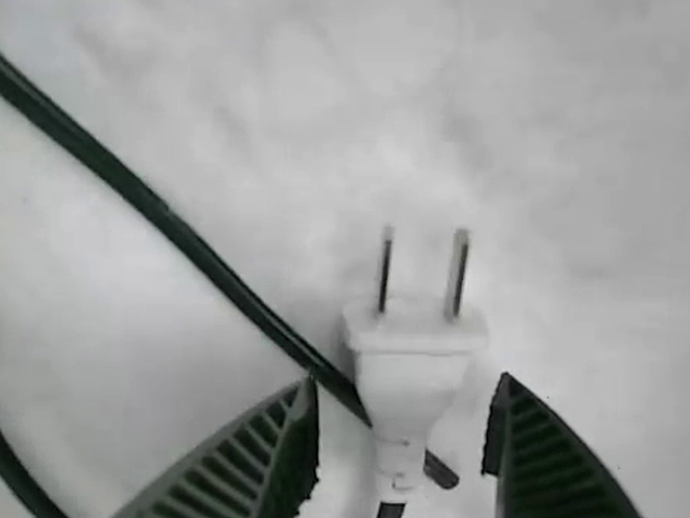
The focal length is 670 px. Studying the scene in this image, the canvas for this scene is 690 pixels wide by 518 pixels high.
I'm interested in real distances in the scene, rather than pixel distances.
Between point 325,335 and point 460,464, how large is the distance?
1.65 inches

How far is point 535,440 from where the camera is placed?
4.13 inches

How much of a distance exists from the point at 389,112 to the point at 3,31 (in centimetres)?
5.6

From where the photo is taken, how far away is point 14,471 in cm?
13.0

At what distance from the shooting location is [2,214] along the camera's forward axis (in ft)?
0.352

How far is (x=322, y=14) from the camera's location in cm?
9.5

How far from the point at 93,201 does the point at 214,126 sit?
2.4cm

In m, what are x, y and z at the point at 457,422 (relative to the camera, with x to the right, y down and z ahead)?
(0.022, 0.032, 0.130)

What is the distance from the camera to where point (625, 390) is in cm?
12.8

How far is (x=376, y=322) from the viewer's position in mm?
114

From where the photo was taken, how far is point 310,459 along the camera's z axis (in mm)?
116

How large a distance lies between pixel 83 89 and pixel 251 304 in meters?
0.043

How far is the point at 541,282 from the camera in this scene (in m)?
0.116

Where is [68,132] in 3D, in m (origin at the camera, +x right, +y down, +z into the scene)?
(-0.041, -0.019, 0.100)

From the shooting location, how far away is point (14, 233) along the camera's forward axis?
10.9 cm

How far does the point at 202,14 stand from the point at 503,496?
0.081 meters

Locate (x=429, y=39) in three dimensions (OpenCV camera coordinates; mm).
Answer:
(12, -31, 96)

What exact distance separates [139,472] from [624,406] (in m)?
0.096
